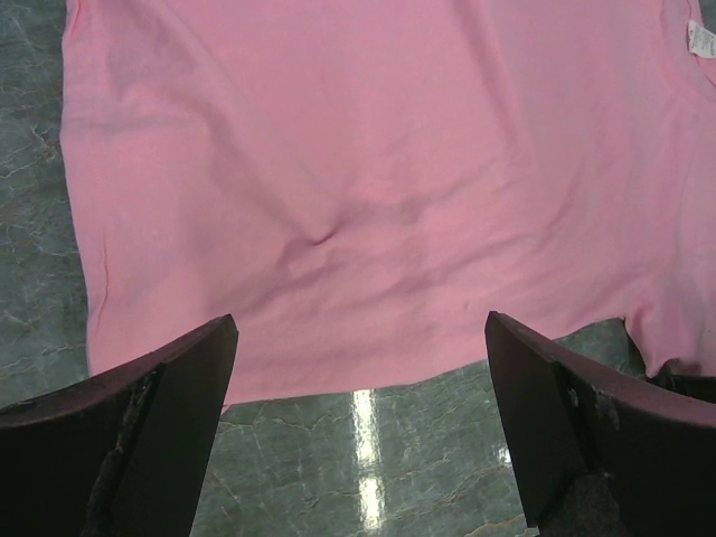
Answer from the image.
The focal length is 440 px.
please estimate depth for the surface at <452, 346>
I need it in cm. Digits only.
32.5
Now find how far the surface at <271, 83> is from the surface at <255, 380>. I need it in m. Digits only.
0.203
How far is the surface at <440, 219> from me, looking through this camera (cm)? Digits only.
33.4
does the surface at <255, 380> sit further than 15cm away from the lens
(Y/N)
Y
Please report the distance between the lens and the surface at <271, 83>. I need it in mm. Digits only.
304
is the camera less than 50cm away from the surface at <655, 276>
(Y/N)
Y
